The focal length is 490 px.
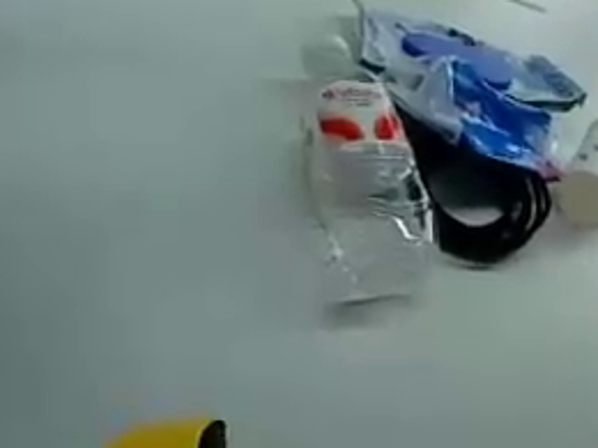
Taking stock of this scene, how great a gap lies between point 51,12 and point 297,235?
0.887ft

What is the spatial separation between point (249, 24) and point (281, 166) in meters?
0.149

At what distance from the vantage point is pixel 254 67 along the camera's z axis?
0.341 metres

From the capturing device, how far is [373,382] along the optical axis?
0.231m

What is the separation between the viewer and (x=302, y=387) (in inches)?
8.79

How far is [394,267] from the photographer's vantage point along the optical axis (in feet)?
0.898

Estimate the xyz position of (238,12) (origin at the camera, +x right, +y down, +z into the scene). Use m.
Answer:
(-0.059, -0.171, 0.376)

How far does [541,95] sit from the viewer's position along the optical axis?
372mm

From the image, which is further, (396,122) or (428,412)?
(396,122)

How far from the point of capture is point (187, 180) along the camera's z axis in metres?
0.274

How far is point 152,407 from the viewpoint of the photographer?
0.202 m

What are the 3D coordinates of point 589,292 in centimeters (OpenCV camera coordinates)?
(20.3, 5.1, 29.7)

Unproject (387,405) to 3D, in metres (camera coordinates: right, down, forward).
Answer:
(0.040, 0.090, 0.226)

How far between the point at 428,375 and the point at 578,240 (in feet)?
0.596

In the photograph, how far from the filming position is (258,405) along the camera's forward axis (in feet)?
0.701

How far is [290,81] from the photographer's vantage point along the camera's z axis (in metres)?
0.343

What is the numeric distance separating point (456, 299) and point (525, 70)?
0.275 m

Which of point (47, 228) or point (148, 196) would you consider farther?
point (148, 196)

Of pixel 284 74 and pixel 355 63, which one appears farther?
pixel 355 63

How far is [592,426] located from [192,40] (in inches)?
14.99

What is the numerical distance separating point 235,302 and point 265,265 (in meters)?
0.027

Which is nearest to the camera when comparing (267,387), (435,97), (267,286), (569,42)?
(267,387)

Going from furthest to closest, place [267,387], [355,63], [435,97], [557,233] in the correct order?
[355,63] > [557,233] > [435,97] > [267,387]
